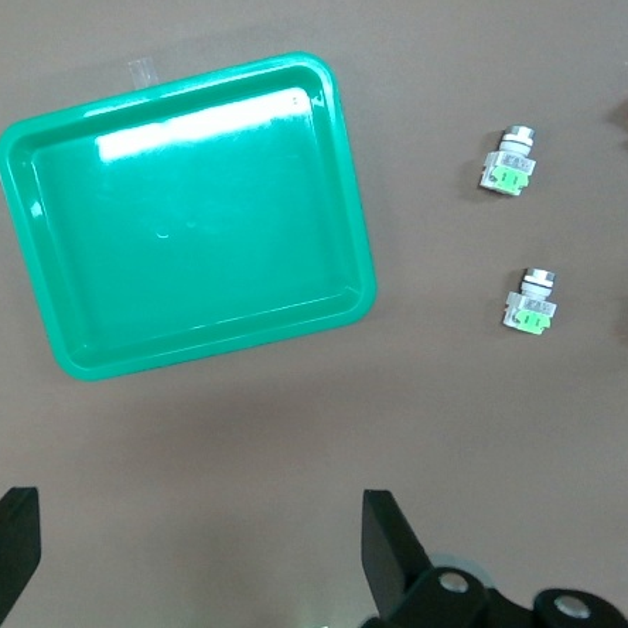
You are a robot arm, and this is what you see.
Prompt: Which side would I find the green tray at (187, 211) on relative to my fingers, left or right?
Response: Left.

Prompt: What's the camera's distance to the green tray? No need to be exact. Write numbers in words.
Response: Twenty-two inches.

